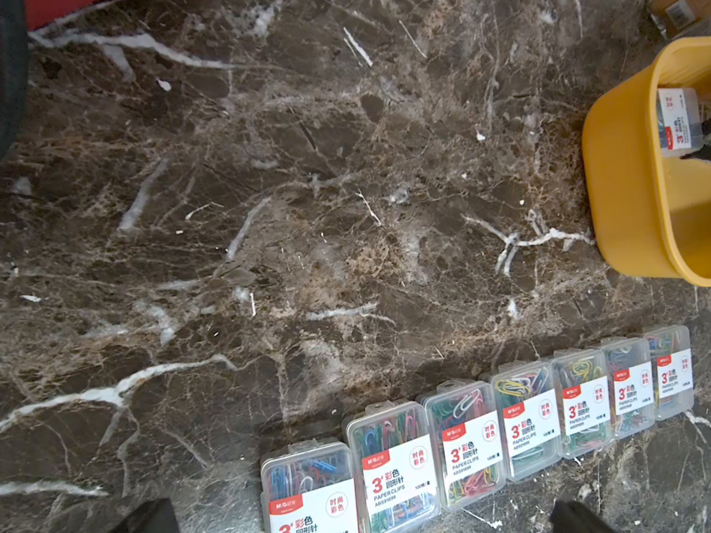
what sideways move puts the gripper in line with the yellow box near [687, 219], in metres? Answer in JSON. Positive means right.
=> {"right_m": 0.309}
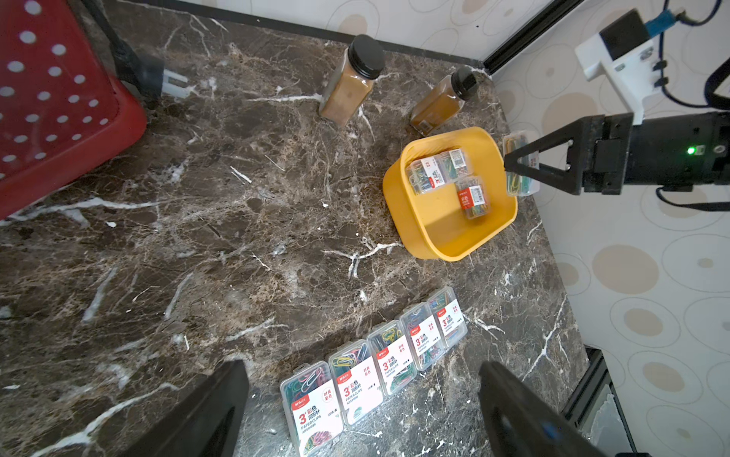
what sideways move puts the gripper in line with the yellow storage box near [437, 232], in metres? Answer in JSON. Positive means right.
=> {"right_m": 0.124}
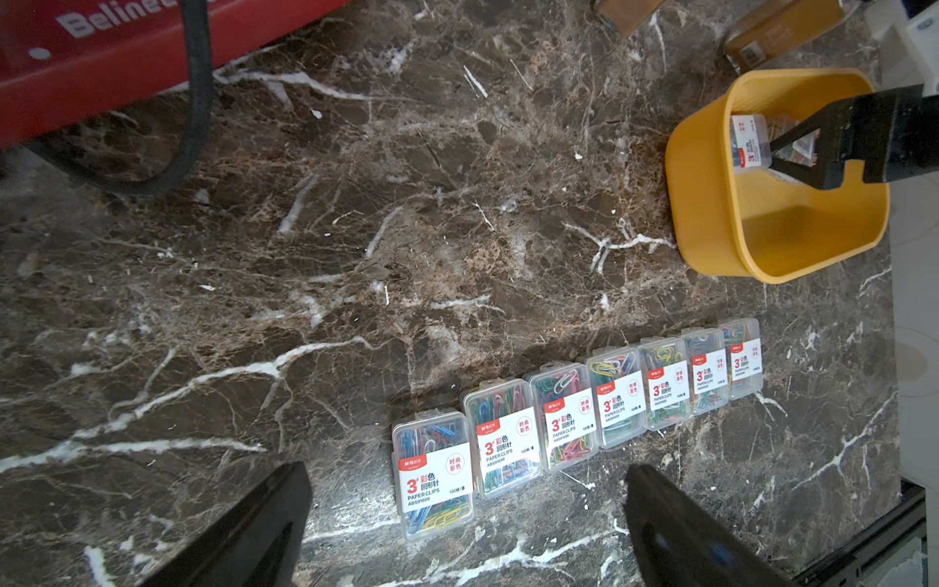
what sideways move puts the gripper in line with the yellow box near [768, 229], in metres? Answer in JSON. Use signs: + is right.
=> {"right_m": 0.339}
